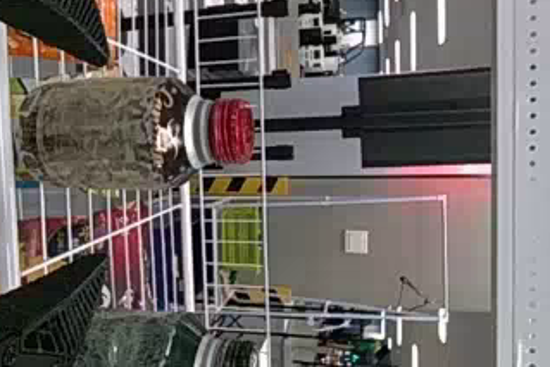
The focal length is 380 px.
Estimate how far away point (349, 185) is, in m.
2.029
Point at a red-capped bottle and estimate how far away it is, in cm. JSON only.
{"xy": [116, 133], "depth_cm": 19.1}
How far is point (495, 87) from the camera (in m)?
0.376
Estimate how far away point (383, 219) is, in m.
1.944
